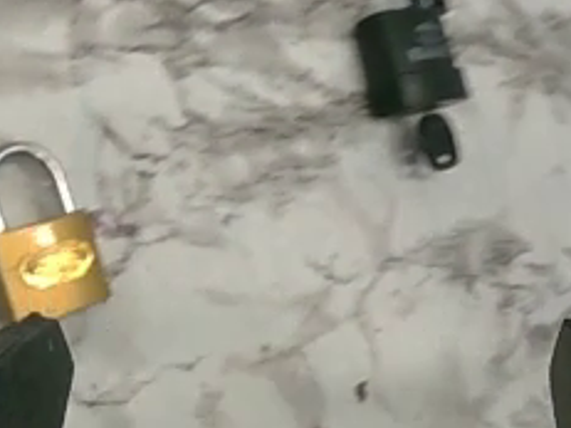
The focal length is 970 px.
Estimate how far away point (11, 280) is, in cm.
29.8
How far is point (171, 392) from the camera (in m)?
0.351
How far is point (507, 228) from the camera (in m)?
0.542
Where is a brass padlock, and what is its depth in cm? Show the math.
Pixel: (50, 273)
Endpoints: (17, 145), (59, 315)
Span in pixels = √((59 - 17)² + (315 - 145)²) = 175 px
Actual span ≈ 5.9 cm
Depth = focal length · actual span / span in pixels = 970 · 5.9 / 175 = 32.7 cm
